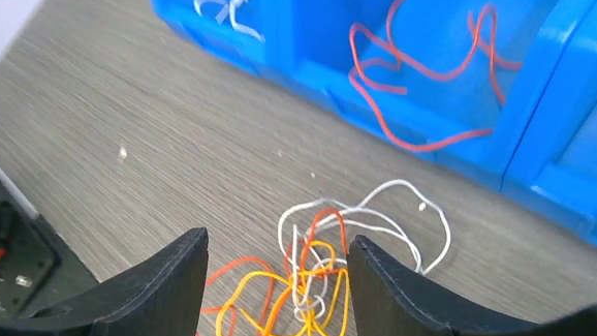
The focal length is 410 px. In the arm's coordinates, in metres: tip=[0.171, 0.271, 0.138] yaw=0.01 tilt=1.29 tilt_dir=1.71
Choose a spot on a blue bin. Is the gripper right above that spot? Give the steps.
Blue bin: at (552, 173)
Spot straight below the gripper: (362, 291)
Offset right in the image ≈ 0.105 m
Offset up in the image ≈ 0.040 m
Image right, in the arm's axes = (cos(yaw), sin(yaw)) = (cos(0.01), sin(0.01)) = (1.000, 0.010)
Image up, in the arm's axes = (-sin(yaw), cos(yaw)) = (-0.010, 1.000)
Move = offset right × image right + offset up × image up = 0.105 × (1.000, 0.010) + 0.040 × (-0.010, 1.000) = (0.105, 0.041) m
Goal = tip + move = (0.171, 0.271) + (0.105, 0.041) = (0.276, 0.312) m
Distance to move = √(0.105² + 0.041²) = 0.113 m
Lined up (within 0.02 m)? 0.113 ≥ 0.02, so no
